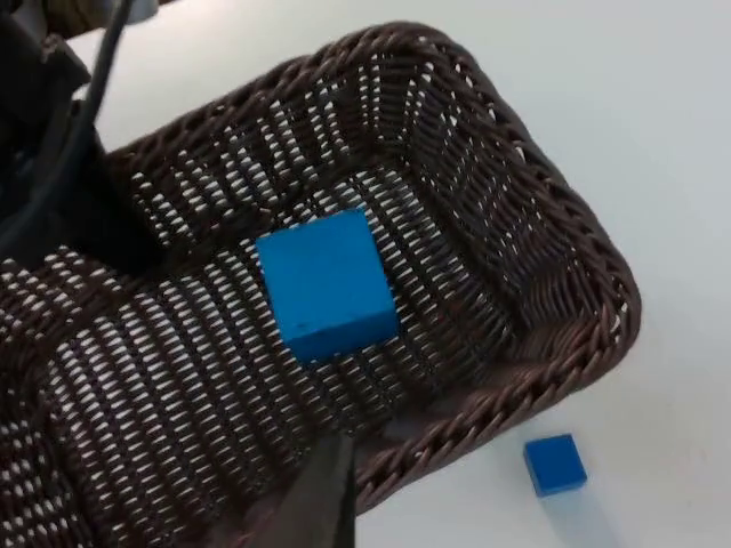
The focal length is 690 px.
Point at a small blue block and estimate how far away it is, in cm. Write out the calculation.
Location: (556, 470)
Edge pixels: (546, 438), (563, 491)
Apparent size = √((563 − 546)² + (491 − 438)²) = 56 px
Real size ≈ 3.2 cm
Distance from the camera = focal length × real size ÷ apparent size = 690 × 3.2 ÷ 56 = 39.4 cm
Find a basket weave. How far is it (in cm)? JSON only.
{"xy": [161, 411], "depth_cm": 47.8}
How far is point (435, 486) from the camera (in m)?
0.455
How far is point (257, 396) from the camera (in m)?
0.475
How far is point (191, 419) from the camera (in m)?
0.473
